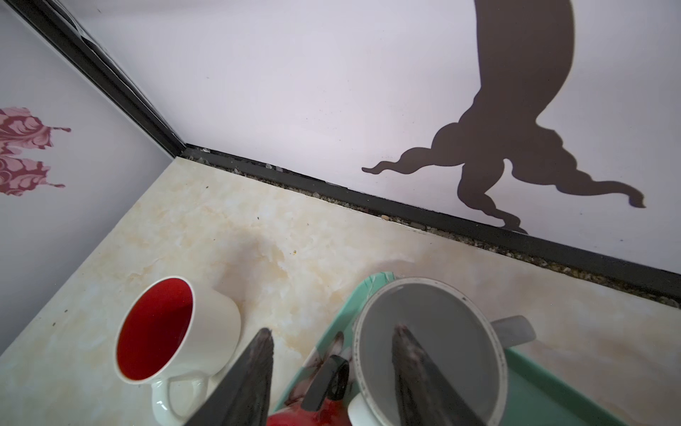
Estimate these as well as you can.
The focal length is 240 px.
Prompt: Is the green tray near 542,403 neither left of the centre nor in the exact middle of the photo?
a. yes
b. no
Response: a

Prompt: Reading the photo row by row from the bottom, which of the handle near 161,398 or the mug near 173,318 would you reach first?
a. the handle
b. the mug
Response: a

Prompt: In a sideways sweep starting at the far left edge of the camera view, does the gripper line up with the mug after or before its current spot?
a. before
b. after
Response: a

